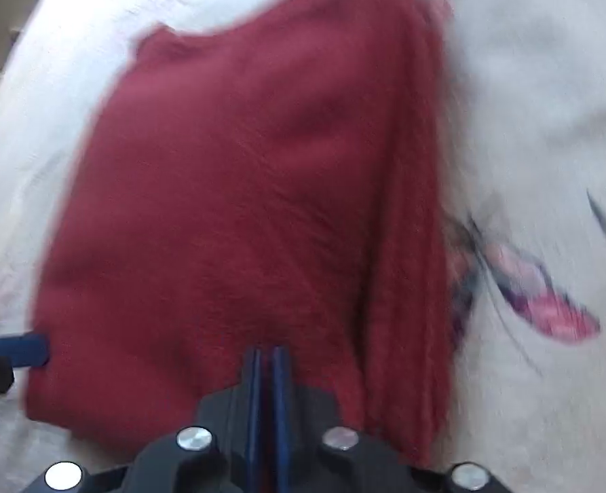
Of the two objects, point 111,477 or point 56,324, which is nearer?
point 111,477

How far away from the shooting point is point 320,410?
93mm

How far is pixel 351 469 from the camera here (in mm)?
70

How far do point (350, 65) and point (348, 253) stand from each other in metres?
0.080

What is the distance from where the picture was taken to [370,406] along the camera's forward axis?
12.1 centimetres

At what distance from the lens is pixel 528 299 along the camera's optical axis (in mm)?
122

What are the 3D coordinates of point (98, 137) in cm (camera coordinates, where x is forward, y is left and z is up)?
(23.8, 12.9, 7.1)

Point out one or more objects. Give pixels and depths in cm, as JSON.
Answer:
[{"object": "sweater", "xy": [254, 180], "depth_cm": 15.8}]

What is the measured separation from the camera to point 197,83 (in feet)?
0.704

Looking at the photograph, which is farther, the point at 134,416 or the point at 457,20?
the point at 457,20

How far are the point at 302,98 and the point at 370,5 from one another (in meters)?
0.064

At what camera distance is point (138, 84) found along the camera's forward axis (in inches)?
10.05

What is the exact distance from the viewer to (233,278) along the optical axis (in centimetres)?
14.7

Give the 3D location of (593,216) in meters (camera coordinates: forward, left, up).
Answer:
(0.119, -0.101, 0.011)

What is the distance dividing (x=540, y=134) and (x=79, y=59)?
65.3 cm

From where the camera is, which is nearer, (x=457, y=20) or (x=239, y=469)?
(x=239, y=469)

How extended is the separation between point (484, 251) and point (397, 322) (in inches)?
1.58

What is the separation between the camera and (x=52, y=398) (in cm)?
17.2
